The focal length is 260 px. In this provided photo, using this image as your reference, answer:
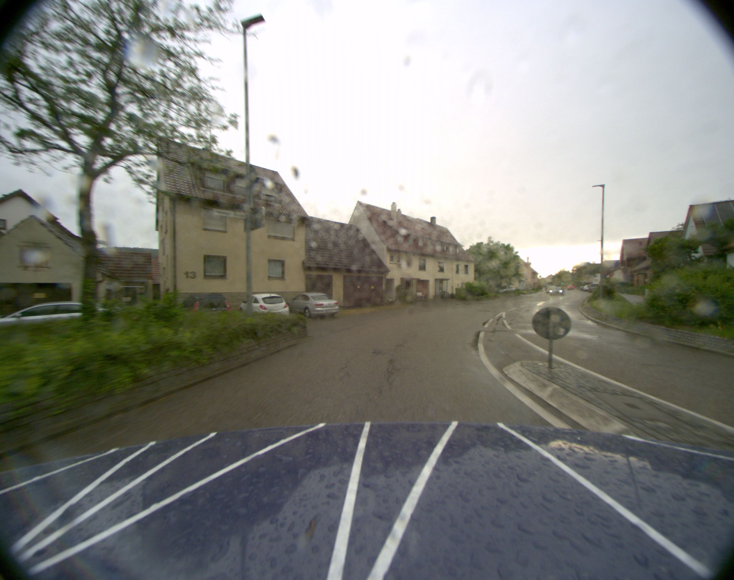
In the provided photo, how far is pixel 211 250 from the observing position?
15373 millimetres

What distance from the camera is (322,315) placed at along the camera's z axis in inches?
584

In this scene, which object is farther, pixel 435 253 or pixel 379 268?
pixel 435 253

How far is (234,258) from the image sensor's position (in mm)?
16711

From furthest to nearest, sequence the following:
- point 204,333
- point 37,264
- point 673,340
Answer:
point 37,264 > point 673,340 > point 204,333

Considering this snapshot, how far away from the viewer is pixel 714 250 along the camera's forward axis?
19332 mm

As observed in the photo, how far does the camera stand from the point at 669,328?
903 centimetres

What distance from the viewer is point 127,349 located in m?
4.10

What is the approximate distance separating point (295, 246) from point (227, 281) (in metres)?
5.21

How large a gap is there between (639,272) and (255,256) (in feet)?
194

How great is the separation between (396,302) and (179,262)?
17678 millimetres

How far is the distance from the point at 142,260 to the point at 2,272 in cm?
1331

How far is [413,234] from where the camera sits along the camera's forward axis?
29.0m

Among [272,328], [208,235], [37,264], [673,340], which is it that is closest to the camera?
[272,328]

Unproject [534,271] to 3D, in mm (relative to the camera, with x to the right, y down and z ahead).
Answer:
(48413, -6189, 75079)

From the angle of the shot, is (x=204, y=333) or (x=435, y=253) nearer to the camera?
(x=204, y=333)

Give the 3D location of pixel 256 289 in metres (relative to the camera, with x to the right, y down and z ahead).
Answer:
(-7.44, -0.24, 17.10)

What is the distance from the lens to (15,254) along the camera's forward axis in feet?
35.3

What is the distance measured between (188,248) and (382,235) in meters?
17.8

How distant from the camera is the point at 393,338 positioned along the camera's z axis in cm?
885

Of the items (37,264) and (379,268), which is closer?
(37,264)

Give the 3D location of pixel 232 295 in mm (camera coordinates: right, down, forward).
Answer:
(-8545, 164, 16141)

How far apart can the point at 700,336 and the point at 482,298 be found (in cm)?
2154
